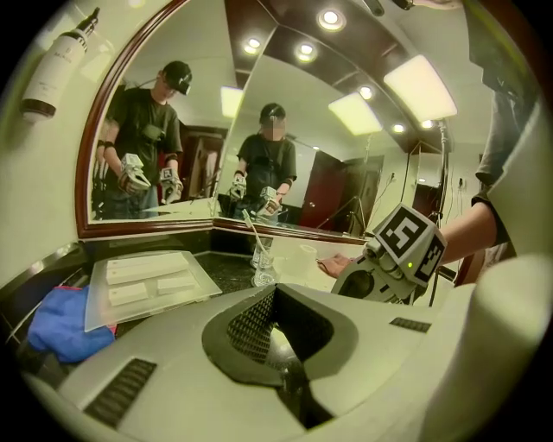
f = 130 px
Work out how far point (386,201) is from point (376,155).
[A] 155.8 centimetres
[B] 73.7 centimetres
B

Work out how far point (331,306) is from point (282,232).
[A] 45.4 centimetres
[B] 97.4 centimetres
A

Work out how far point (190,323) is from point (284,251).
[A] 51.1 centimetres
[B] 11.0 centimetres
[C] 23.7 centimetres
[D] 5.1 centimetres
A

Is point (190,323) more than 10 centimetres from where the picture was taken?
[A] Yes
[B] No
B

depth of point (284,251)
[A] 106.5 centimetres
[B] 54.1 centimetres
B

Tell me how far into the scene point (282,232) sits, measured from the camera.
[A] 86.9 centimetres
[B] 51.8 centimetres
B

